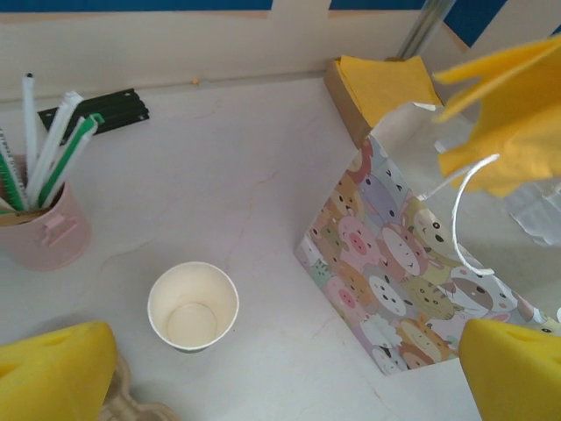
Measured left/right from the fingertips, the bag @ <386, 281> sits 10.5 cm to the right.
Compared with the fingertips, the cup @ <194, 307> sits off to the side by 11.5 cm to the left.
